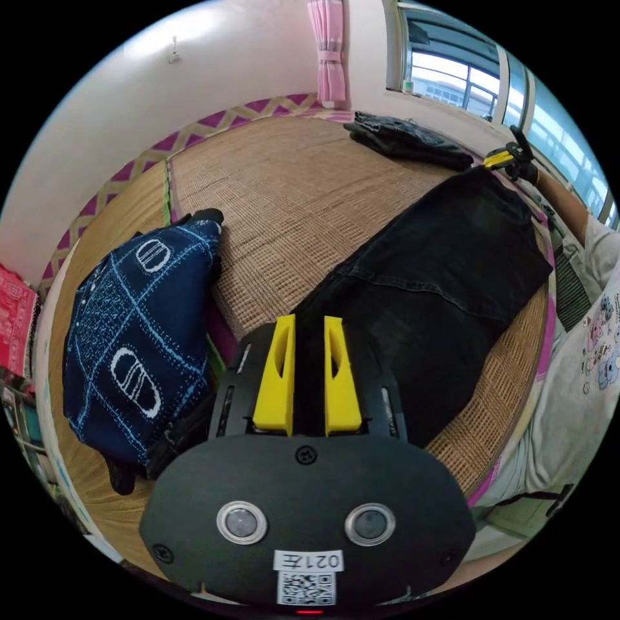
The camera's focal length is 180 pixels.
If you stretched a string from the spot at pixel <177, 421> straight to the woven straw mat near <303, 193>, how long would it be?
355 millimeters
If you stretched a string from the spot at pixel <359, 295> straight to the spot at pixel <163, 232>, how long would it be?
265 millimeters
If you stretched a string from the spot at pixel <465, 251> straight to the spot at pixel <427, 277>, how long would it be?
103 millimeters
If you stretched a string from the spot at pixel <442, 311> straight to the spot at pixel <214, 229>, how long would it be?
284 millimeters
